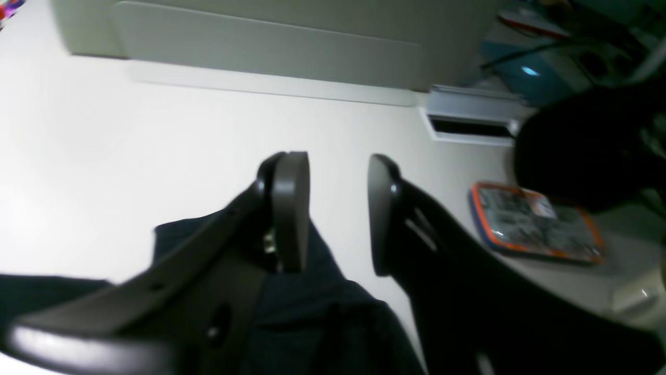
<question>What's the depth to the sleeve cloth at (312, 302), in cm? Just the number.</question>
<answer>30.6</answer>
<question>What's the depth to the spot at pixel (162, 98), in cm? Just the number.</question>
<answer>41.7</answer>
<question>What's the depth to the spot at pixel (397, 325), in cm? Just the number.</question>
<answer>31.2</answer>
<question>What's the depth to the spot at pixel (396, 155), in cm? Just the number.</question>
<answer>46.4</answer>
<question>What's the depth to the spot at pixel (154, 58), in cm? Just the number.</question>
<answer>44.6</answer>
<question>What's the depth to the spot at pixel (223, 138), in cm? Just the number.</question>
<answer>40.3</answer>
